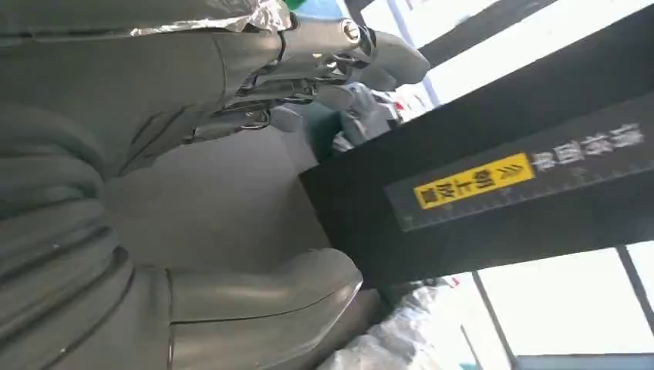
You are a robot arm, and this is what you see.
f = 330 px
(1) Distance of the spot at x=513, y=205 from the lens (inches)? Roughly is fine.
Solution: Roughly 11 inches.
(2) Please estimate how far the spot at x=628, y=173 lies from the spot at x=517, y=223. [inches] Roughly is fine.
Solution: The distance is about 3 inches.
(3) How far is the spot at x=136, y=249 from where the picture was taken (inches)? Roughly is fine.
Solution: Approximately 9 inches.
